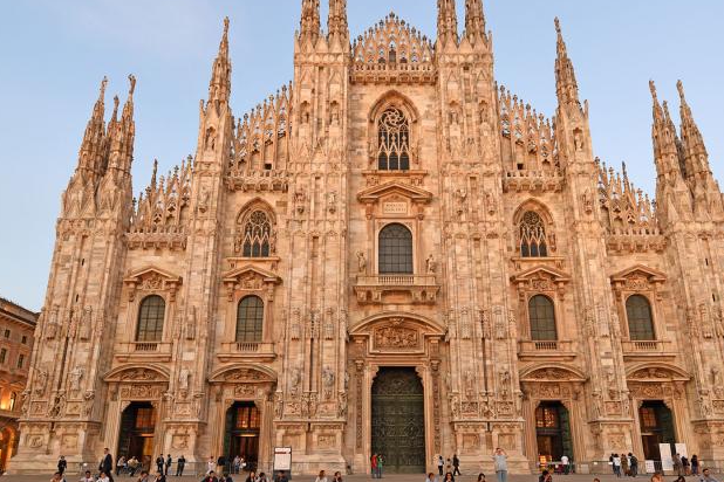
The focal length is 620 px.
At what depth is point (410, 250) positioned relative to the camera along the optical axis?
3264cm

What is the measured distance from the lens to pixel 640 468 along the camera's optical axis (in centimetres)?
2812

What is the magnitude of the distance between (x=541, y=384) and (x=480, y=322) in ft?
14.3

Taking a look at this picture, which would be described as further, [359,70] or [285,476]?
[359,70]

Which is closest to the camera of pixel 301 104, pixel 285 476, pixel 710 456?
pixel 285 476

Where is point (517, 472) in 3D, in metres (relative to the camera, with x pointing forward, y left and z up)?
(27.21, -6.91, -10.26)

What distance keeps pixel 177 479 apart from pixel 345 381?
8.07m

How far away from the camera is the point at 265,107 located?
1387 inches

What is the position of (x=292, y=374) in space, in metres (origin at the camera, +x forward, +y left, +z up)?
(29.07, 3.20, -6.21)

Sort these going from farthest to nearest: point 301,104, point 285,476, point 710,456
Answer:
point 301,104
point 710,456
point 285,476

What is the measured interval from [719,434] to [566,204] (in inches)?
520

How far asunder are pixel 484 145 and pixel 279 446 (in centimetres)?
1832

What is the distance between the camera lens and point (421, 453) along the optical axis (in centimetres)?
2945

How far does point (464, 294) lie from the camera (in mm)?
30182

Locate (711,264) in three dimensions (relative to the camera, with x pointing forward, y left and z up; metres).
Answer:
(30.35, -17.86, -1.23)

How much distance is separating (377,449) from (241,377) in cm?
737

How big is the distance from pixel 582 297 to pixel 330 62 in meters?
18.8

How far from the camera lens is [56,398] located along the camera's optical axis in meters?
29.5

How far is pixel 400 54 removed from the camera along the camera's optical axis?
120ft

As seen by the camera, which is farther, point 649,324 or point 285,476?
point 649,324

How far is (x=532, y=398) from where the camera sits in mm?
29722

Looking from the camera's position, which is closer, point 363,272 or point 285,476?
point 285,476

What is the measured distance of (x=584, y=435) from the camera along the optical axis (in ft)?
95.0
